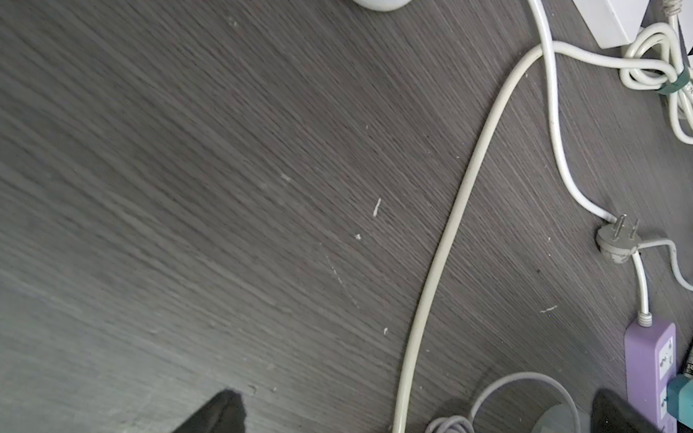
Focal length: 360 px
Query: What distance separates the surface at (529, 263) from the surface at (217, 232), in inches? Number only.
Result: 8.4
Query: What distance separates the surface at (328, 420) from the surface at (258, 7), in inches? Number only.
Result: 7.4
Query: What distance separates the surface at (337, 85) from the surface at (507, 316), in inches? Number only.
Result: 7.6
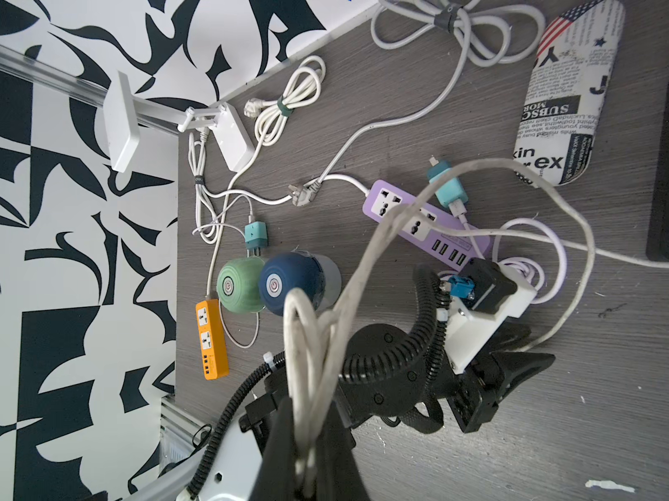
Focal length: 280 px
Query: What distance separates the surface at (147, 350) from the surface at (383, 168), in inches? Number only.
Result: 29.5
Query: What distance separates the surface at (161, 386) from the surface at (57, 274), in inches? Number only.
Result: 14.7
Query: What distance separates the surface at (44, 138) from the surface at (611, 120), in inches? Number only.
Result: 37.2
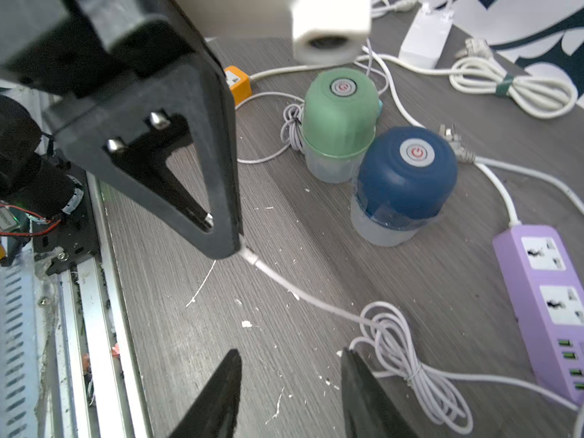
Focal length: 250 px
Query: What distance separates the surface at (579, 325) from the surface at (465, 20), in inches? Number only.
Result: 21.9
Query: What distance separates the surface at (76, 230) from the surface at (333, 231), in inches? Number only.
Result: 13.3
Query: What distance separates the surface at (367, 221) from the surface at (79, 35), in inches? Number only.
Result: 9.5
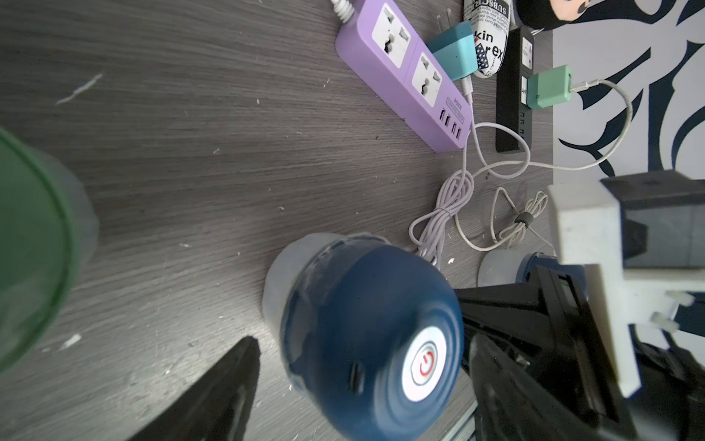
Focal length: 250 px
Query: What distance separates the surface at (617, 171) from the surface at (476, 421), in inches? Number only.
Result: 20.6
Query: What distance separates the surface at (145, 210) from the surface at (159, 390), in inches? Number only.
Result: 3.8
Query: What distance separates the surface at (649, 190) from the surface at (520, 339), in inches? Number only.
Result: 3.4
